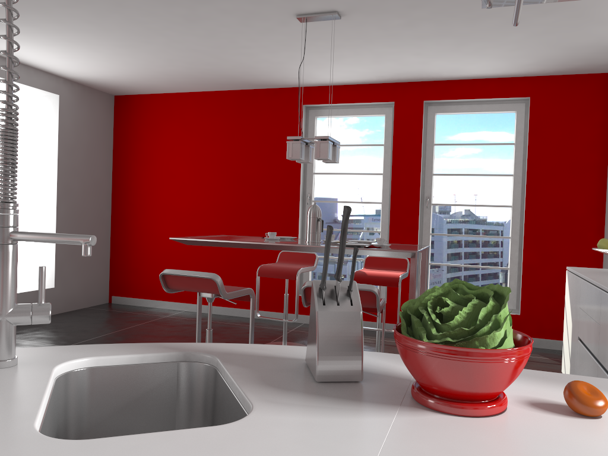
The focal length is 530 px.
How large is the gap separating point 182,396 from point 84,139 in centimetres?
564

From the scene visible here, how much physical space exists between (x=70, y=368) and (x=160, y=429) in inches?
9.2

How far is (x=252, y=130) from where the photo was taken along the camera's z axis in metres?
5.98

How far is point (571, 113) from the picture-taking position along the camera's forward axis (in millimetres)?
4944

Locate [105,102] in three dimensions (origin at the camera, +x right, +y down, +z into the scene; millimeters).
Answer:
(-2425, -1533, 6428)

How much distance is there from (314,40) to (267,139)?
184 cm

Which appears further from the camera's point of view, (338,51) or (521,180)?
(521,180)

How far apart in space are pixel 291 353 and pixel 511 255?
4558 millimetres

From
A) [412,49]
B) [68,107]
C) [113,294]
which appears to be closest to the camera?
[412,49]

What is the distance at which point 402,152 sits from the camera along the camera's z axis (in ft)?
17.9

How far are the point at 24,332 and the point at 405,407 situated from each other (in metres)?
4.96

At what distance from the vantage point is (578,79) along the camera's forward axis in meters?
4.92

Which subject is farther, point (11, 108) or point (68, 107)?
point (68, 107)

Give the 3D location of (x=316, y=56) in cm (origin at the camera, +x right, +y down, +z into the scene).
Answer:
(11, -152, 468)

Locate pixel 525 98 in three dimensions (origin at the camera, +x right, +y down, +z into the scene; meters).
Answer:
(2.16, -1.26, 5.13)

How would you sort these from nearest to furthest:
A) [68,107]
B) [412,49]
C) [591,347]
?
[591,347]
[412,49]
[68,107]

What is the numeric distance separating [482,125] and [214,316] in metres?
3.55

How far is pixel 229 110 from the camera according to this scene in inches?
239

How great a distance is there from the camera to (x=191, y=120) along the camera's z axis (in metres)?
6.23

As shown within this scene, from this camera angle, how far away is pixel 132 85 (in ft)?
19.7

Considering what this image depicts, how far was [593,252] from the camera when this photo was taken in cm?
490

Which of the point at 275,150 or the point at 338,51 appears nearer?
the point at 338,51

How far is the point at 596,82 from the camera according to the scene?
192 inches
